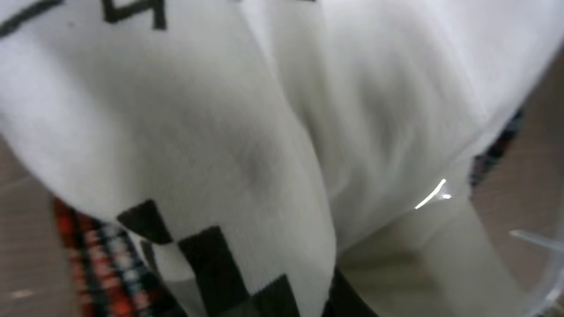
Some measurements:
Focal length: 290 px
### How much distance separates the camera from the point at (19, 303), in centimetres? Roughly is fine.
16 cm from the camera.

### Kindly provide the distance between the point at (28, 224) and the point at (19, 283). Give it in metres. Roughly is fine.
Roughly 0.03 m.

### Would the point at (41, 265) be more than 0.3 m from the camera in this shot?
No

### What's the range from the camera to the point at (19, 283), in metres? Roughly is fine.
It's about 0.16 m away.

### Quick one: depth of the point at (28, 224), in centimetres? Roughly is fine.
The camera is 16 cm from the point at (28, 224).

